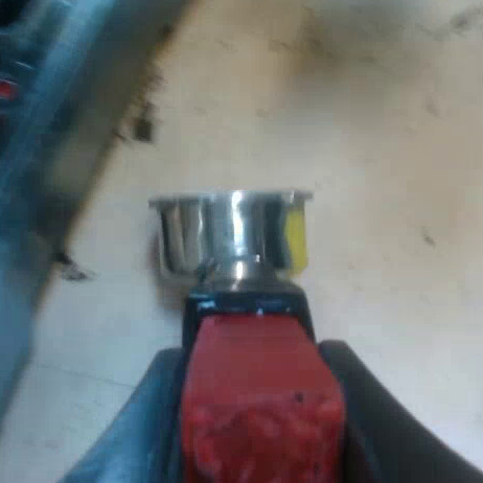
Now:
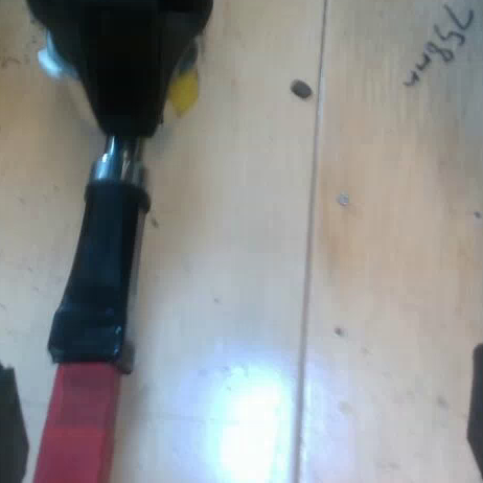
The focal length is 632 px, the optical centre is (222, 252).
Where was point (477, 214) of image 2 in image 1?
out of view
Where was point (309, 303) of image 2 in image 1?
out of view
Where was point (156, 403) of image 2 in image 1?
hidden
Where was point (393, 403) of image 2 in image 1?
out of view
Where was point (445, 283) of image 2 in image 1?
out of view
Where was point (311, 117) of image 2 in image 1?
out of view
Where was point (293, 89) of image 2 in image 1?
out of view
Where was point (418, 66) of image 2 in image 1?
out of view
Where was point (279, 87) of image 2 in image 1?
out of view
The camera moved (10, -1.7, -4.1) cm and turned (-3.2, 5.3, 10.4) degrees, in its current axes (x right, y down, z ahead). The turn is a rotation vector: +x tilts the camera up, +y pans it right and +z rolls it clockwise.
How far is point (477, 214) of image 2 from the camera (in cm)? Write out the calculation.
Same point in image 1: out of view, so can't triangulate
Depth by eye: about 33.2 cm
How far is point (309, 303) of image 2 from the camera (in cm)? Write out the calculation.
Same point in image 1: out of view, so can't triangulate
Depth by eye: about 31.6 cm
